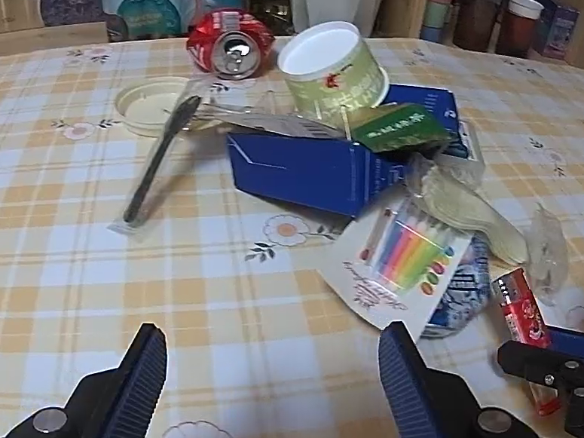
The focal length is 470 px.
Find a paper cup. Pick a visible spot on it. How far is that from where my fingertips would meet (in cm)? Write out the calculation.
Where the fingertips would meet: at (269, 332), depth ~ 13.1 cm
Paper cup: at (329, 68), depth ~ 33.7 cm
Forward = object depth - fingertip depth = 33.7 - 13.1 = 20.6 cm
Right of the fingertips ~ 4.5 cm
Down from the fingertips ~ -14.2 cm
Total distance = sqrt(forward**2 + right**2 + down**2) = sqrt(20.6**2 + 4.5**2 + (-14.2)**2) = 25.4 cm
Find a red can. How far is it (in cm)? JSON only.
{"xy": [228, 44], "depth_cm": 45.9}
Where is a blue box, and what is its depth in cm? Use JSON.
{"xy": [320, 174], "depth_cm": 28.2}
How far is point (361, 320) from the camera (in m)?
0.264
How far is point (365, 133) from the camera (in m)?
0.298
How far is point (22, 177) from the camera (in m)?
0.339
